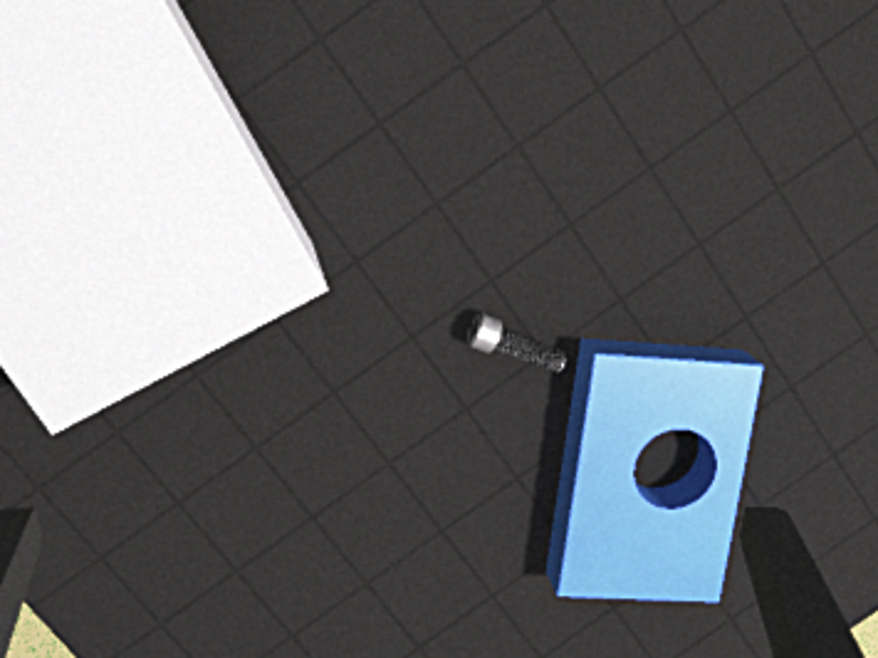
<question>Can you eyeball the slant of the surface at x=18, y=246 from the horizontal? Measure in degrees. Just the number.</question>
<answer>9</answer>
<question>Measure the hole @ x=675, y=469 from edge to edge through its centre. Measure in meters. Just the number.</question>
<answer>0.031</answer>
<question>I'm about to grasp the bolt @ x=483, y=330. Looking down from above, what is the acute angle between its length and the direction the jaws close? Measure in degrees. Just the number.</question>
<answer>23</answer>
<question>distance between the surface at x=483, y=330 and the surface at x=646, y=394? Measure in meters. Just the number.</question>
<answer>0.062</answer>
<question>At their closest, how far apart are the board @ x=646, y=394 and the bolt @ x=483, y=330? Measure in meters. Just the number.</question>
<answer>0.007</answer>
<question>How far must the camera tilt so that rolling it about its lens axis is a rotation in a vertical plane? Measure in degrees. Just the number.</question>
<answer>71</answer>
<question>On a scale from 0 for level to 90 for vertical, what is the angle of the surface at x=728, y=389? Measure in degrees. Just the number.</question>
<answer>0</answer>
